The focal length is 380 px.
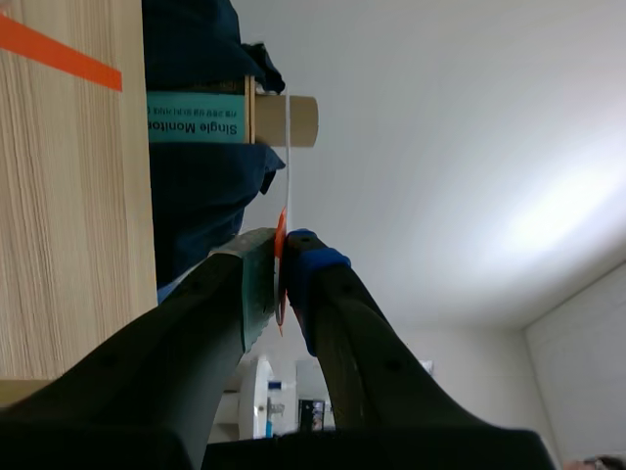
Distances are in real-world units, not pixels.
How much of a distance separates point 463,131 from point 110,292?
1.055 metres

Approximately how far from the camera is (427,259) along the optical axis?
1744mm

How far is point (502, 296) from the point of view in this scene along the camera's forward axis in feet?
6.736

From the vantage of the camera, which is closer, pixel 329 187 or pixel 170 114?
pixel 170 114

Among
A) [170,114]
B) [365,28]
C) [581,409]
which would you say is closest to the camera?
[170,114]

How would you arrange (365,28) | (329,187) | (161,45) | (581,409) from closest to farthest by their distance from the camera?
(161,45), (365,28), (329,187), (581,409)

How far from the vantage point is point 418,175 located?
1285 mm

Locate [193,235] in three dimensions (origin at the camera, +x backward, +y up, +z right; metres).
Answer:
(-0.581, -0.004, -0.191)

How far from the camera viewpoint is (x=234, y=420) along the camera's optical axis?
2092 millimetres

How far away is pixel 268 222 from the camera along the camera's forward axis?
1.501m

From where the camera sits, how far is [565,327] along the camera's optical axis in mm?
2084

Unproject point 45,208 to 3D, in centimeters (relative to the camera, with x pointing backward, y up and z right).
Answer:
(-26.4, 1.7, -19.1)

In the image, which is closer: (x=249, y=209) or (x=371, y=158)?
(x=371, y=158)

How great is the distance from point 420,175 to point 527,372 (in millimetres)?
1780

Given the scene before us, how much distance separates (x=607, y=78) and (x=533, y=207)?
1.752ft

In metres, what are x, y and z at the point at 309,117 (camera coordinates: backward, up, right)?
(-0.565, 0.171, -0.014)

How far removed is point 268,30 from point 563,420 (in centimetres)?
242.4

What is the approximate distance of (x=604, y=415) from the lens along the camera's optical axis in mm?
1808

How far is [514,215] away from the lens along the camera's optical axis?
146.5cm

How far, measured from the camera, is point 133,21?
0.396m

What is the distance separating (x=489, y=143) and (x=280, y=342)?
1.811 m

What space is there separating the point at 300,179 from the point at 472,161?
1.854ft

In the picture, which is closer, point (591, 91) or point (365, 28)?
point (365, 28)
